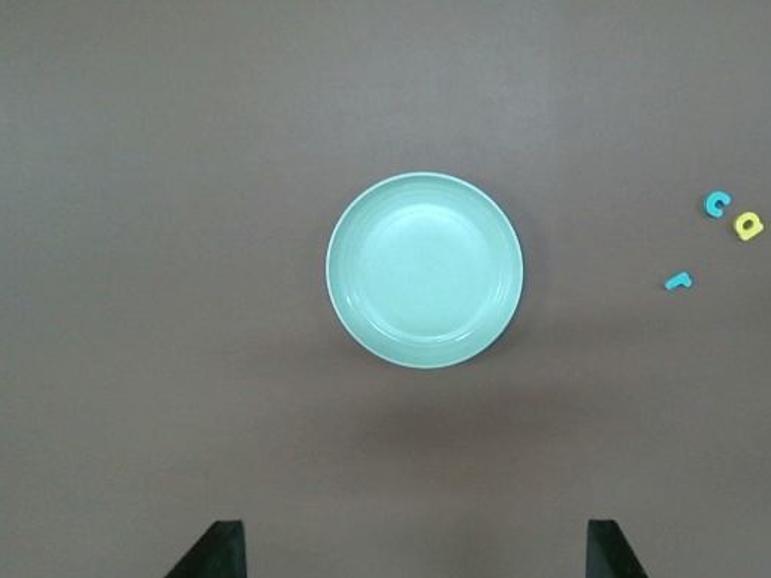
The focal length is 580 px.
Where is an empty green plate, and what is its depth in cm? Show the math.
Pixel: (423, 271)
Edge pixels: (326, 270), (523, 270)
Size in the image = 523 − 326 = 197 px
Physical size ≈ 19.8 cm
Distance from the camera = focal length × physical size / size in the image = 580 × 19.8 / 197 = 58.3 cm
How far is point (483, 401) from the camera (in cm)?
63.5
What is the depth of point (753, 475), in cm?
64.7
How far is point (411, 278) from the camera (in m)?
0.604
